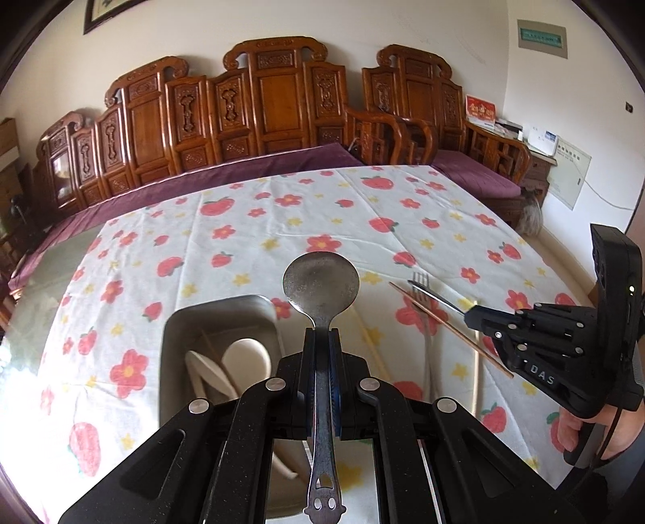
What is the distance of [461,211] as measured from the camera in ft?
1.576

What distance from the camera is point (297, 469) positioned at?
6.67 inches

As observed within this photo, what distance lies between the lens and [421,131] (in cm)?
81.3

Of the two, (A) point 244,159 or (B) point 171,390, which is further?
(A) point 244,159

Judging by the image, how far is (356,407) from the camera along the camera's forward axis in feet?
0.243

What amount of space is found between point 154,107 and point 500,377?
5.069 ft

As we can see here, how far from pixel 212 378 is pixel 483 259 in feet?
1.432

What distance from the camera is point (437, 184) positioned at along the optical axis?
0.584 m

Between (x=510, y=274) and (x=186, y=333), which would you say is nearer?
(x=186, y=333)

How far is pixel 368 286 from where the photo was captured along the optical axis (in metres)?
0.327

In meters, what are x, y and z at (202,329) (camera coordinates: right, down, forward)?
(-0.136, 0.064, 0.256)

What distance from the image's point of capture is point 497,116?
121.2cm

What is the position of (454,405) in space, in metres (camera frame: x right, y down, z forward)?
(0.044, 0.043, 0.065)

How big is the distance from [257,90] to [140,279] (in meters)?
1.080

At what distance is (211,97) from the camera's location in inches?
34.99

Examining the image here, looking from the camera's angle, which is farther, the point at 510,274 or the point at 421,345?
the point at 510,274

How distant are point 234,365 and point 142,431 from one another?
0.143 metres
